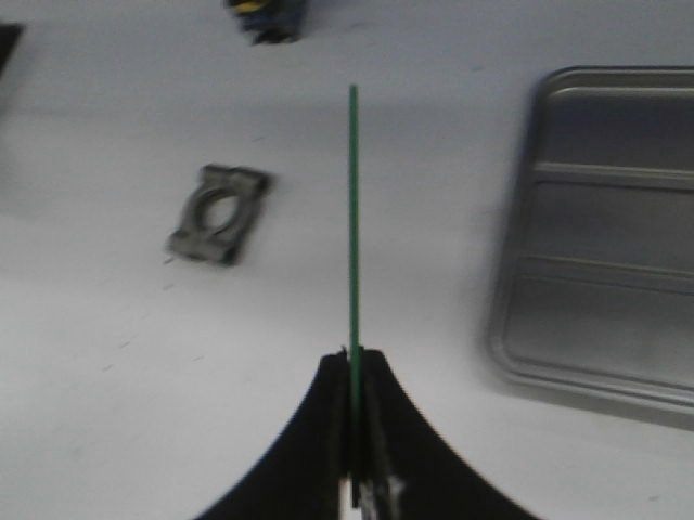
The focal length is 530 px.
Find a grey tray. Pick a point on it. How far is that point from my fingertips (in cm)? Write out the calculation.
Where the fingertips would meet: at (357, 394), depth ~ 11.7 cm
Grey tray: at (593, 313), depth ~ 22.6 cm
Forward = object depth - fingertip depth = 22.6 - 11.7 = 10.9 cm
Right of the fingertips ~ 10.2 cm
Down from the fingertips ~ -0.4 cm
Straight-line distance = sqrt(forward**2 + right**2 + down**2) = sqrt(10.9**2 + 10.2**2 + (-0.4)**2) = 14.9 cm
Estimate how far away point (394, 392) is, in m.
0.094
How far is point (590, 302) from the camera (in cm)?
22.7
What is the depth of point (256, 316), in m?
0.276
